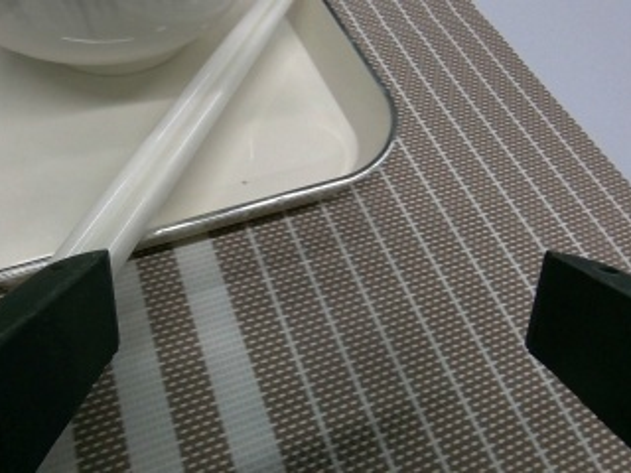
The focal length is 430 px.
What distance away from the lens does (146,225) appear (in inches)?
4.68

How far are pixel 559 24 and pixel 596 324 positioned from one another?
0.628 feet

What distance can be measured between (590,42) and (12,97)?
0.247 meters

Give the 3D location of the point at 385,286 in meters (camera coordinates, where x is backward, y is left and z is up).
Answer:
(-0.129, -0.021, -0.015)

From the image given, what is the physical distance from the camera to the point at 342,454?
0.105 m

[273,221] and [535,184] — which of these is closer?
[273,221]

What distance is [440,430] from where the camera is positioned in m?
0.112

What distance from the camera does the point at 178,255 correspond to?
0.124 metres

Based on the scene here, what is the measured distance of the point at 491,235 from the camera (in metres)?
0.144

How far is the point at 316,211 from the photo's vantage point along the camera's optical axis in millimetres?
138

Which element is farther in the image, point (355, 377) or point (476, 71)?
point (476, 71)

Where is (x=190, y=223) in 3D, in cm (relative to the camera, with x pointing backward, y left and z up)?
(-11.6, 3.5, 0.4)

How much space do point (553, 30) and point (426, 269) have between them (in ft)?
0.500

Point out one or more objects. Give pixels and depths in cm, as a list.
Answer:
- plate (290, 127): 15.2 cm
- stick (180, 148): 13.5 cm

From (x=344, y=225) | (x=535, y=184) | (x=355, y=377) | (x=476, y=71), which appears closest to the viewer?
(x=355, y=377)

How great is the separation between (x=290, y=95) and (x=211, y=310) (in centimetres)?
8.6

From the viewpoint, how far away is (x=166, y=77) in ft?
0.503

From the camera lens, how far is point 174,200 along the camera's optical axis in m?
0.130
